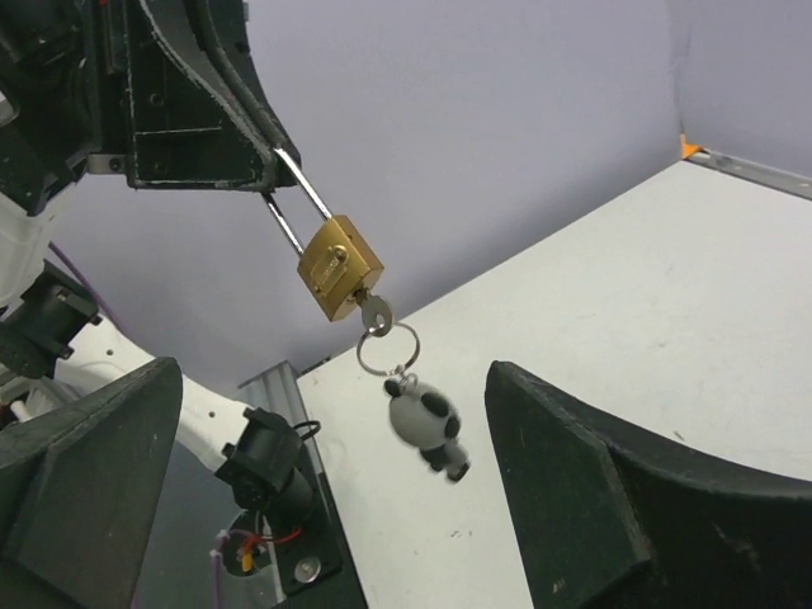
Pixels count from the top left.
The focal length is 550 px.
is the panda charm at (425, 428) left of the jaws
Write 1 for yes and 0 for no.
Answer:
0
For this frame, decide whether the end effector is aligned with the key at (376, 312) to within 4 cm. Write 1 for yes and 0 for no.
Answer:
1
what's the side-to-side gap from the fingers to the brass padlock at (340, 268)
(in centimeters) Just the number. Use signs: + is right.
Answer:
0.2
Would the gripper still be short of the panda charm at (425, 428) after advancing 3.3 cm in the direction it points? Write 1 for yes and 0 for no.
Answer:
0
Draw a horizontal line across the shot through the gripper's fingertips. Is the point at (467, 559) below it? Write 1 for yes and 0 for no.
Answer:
1
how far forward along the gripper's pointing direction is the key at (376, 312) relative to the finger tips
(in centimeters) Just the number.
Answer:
3.7
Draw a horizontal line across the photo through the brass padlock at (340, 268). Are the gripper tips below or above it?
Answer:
below
